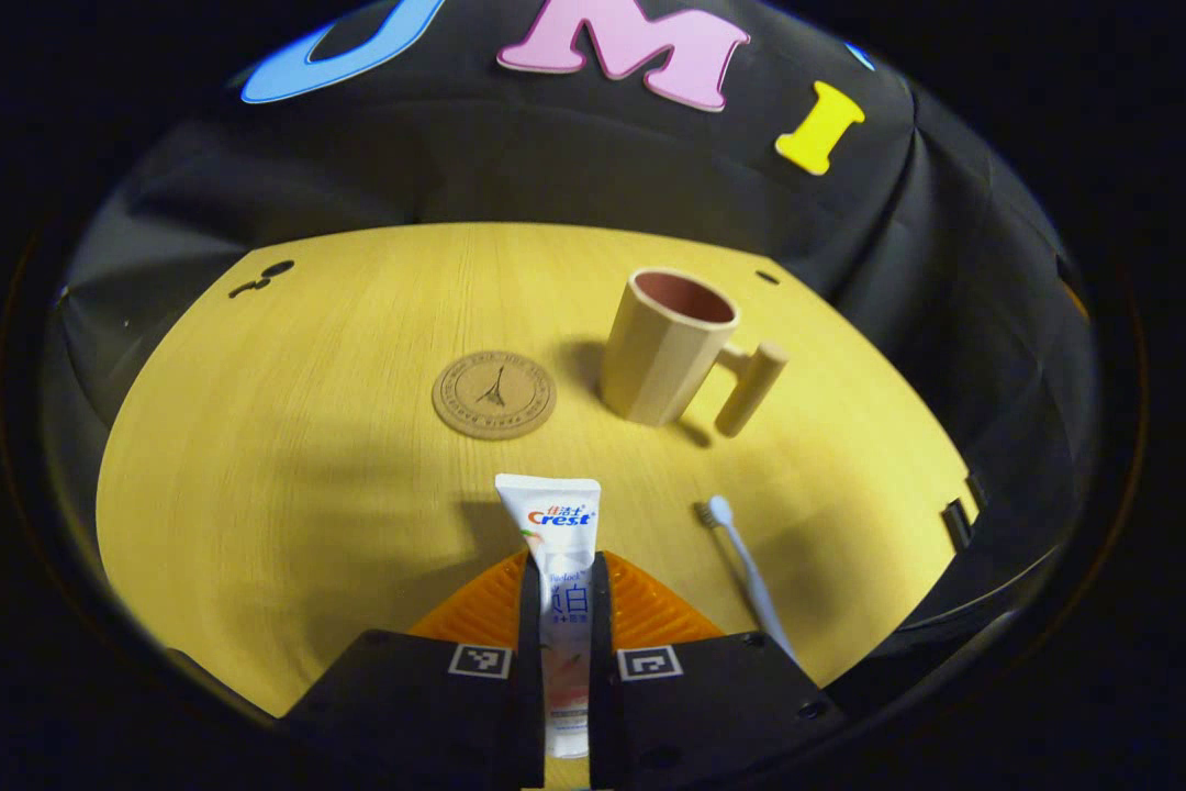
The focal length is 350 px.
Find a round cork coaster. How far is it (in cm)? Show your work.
Location: (495, 391)
Endpoints: (433, 394), (555, 394)
Size in pixels = 555 - 433 = 122 px
True size: about 9.2 cm
Depth = focal length * true size / size in pixels = 350 * 9.2 / 122 = 26.4 cm
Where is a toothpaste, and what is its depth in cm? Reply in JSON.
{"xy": [554, 503], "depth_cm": 12.7}
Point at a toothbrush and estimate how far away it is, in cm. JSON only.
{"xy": [715, 512], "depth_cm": 20.6}
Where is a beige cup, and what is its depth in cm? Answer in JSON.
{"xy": [675, 320], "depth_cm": 19.1}
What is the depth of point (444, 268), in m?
0.39
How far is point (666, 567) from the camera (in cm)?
18.3
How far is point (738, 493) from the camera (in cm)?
22.9
